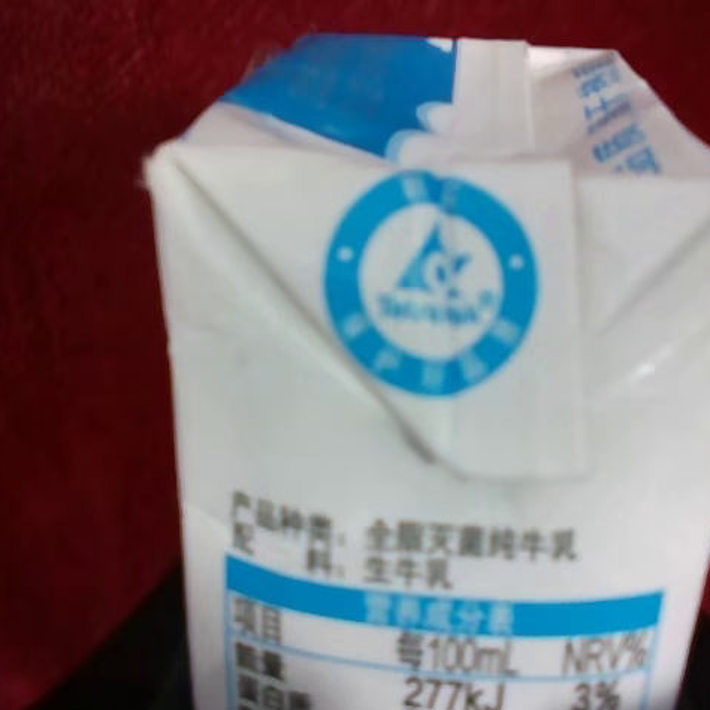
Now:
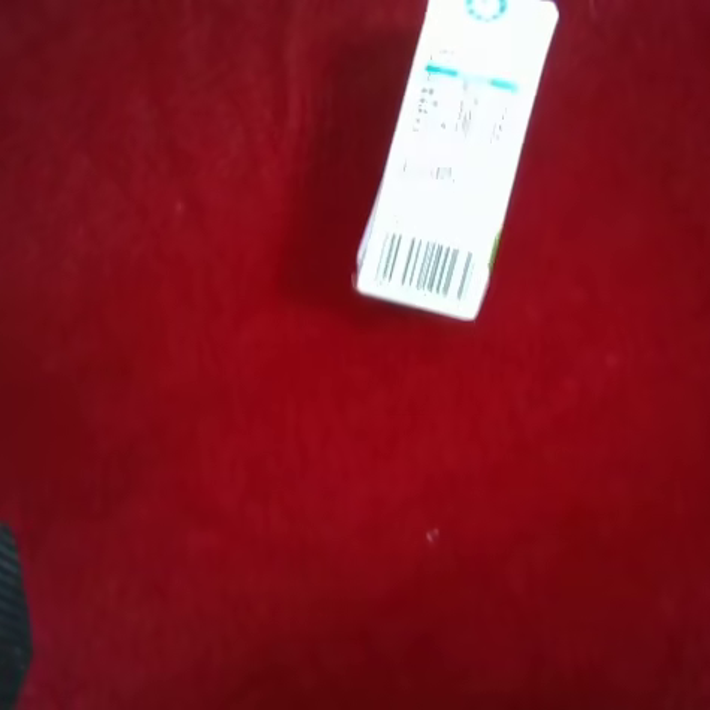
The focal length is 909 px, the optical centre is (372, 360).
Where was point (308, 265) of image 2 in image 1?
[132, 577]
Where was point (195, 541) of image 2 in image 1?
out of view
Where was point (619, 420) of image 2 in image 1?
out of view
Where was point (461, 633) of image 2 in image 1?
out of view
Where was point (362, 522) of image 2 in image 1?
out of view
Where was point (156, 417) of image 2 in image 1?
out of view
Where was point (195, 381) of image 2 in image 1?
out of view
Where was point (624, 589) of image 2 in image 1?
out of view
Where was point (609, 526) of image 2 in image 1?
out of view
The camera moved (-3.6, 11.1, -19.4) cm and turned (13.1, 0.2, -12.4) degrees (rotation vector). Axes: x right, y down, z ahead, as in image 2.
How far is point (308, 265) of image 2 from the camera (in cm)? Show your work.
In image 1: (132, 577)
Lens distortion: small
Without the rotation = (132, 577) rotated by (-13.1, -0.2, 12.4) degrees = (42, 748)
Shift in y = 748 - 265 = 483 px
Pixels from centre = 748 - 360 = 388 px
Depth = (focal length · move down - pixels from centre · move ahead) / shift = (909 · 11.1 - 388 · (-19.4)) / 483 = (10089.9 - (-7527.2)) / 483 = 17617.1 / 483 = 36.5 cm
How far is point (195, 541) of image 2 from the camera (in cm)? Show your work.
In image 1: out of view, so can't triangulate
Estimated depth ≈ 37.9 cm
